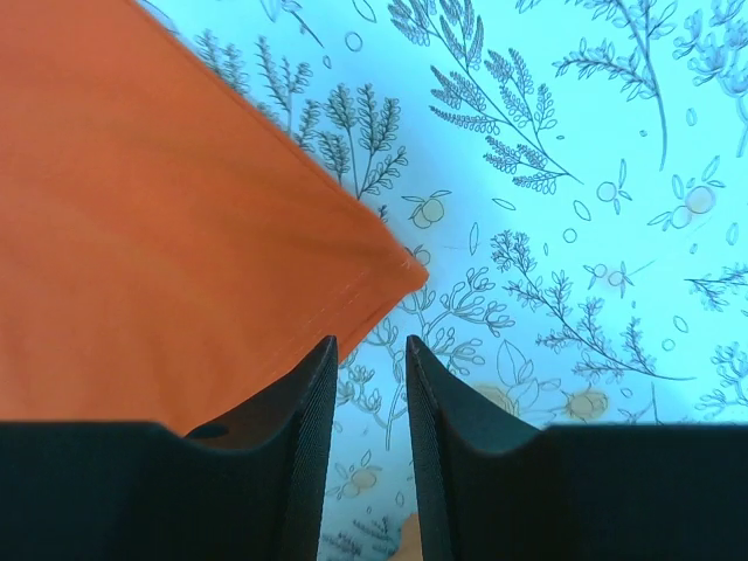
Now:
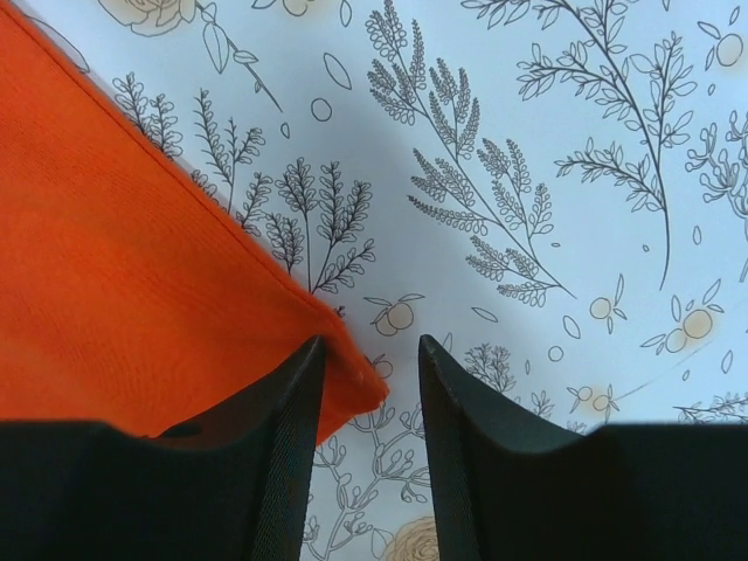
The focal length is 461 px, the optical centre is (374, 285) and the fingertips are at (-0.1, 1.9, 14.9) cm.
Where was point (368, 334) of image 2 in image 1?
[407, 228]
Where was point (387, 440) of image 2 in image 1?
[431, 319]
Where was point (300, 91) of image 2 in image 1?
[336, 28]
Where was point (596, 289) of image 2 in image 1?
[601, 174]
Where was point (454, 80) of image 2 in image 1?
[459, 3]
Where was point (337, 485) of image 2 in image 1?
[392, 361]
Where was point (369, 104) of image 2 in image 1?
[392, 32]
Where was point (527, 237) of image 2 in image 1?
[534, 133]
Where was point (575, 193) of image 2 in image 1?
[574, 89]
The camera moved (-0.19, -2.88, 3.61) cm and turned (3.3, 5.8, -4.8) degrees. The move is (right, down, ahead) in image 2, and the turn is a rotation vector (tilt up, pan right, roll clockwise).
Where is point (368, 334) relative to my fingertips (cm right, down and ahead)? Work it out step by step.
Same point in image 1: (407, 228)
Lens distortion: small
With the camera's turn undone = (407, 228) rotated by (-3.3, -5.8, 4.8) degrees = (364, 256)
Parallax in y = 256 − 334 = -78 px
Pixels from centre = 256 − 285 = -29 px
Depth = (focal length × move down − pixels from centre × move ahead) / parallax = (461 × (-2.88) − (-29) × 3.61) / (-78) = (-1327.68 − (-104.69)) / (-78) = -1222.99 / (-78) = 15.7 cm
Right of the camera = (x − centre x) × depth / focal length = (368 − 374) × 15.7 / 461 = -0.2 cm
Down from the camera = (y − centre y) × depth / focal length = (334 − 285) × 15.7 / 461 = 1.7 cm
From the fingertips = (right, down, depth) − fingertips = (-0.2, 1.7, 15.7) − (-0.1, 1.9, 14.9) = (-0.1, -0.2, 0.8) cm
Is that point where the fingertips would close? maybe
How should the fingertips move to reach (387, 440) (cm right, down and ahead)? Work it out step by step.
Same point in image 1: (431, 319)
Lens distortion: small
With the camera's turn undone = (431, 319) rotated by (-3.3, -5.8, 4.8) degrees = (380, 348)
Parallax in y = 348 − 440 = -92 px
Pixels from centre = 348 − 285 = 63 px
Depth = (focal length × move down − pixels from centre × move ahead) / parallax = (461 × (-2.88) − 63 × 3.61) / (-92) = (-1327.68 − 227.43) / (-92) = -1555.11 / (-92) = 16.9 cm
Right of the camera = (x − centre x) × depth / focal length = (387 − 374) × 16.9 / 461 = 0.5 cm
Down from the camera = (y − centre y) × depth / focal length = (440 − 285) × 16.9 / 461 = 5.7 cm
From the fingertips = (right, down, depth) − fingertips = (0.5, 5.7, 16.9) − (-0.1, 1.9, 14.9) = (0.6, 3.8, 2.0) cm
Is that point where the fingertips would close? no
